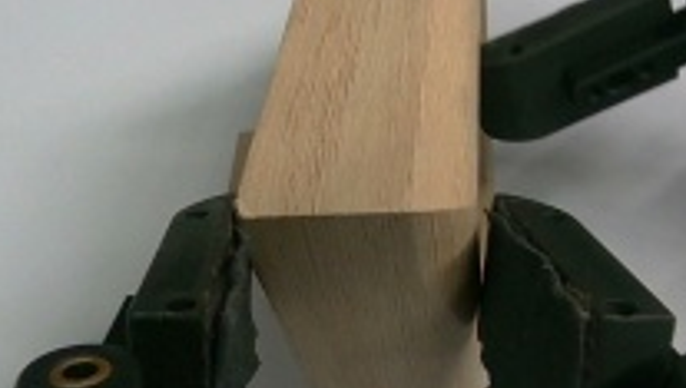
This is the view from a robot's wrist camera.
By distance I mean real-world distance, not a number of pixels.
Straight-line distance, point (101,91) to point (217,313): 0.20 meters.
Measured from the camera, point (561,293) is 0.07 meters away.
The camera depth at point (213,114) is 0.26 meters.
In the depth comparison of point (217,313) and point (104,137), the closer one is point (217,313).
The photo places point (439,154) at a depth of 0.08 meters.
